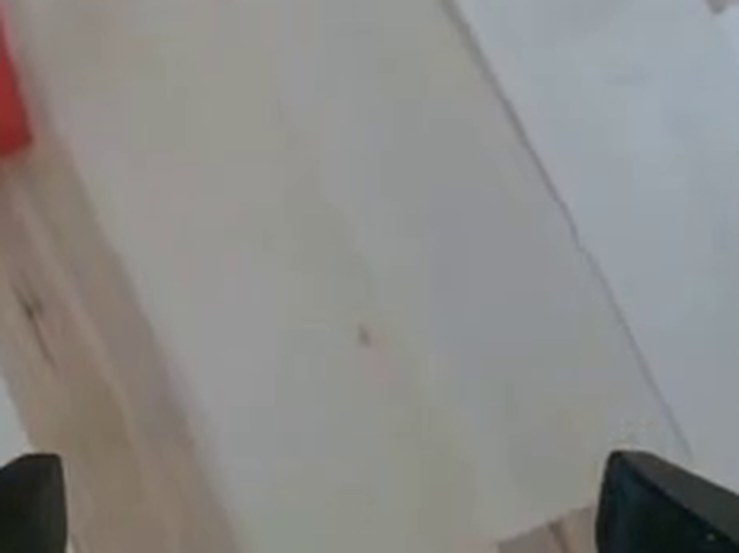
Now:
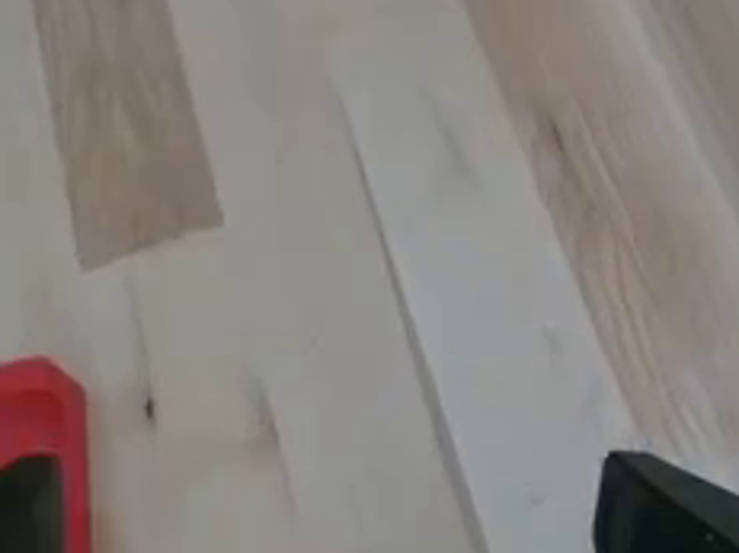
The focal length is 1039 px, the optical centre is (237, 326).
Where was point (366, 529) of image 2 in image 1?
out of view
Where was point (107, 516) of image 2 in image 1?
[27, 52]
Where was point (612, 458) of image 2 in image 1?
on the gripper
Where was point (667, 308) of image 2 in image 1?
out of view
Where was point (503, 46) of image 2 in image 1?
out of view
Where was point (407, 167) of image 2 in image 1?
out of view
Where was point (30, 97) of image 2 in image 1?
out of view
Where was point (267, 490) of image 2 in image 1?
out of view
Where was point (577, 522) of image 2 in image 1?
out of view
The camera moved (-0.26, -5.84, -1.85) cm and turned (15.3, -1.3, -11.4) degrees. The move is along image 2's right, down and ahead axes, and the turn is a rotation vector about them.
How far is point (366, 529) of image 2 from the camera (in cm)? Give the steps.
In image 1: out of view, so can't triangulate
Depth ≈ 26.5 cm
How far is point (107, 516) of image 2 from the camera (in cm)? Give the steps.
In image 1: (27, 52)
Lens distortion: small
With the camera's turn undone = (27, 52) rotated by (-15.3, 1.3, 11.4) degrees = (88, 302)
Parallax in y = 302 - 516 = -214 px
Pixels from centre = 302 - 326 = -24 px
Depth = (focal length × move down - pixels from centre × move ahead) / parallax = (1039 × (-5.84) - (-24) × (-1.85)) / (-214) = (-6067.76 - 44.4) / (-214) = -6112.16 / (-214) = 28.6 cm
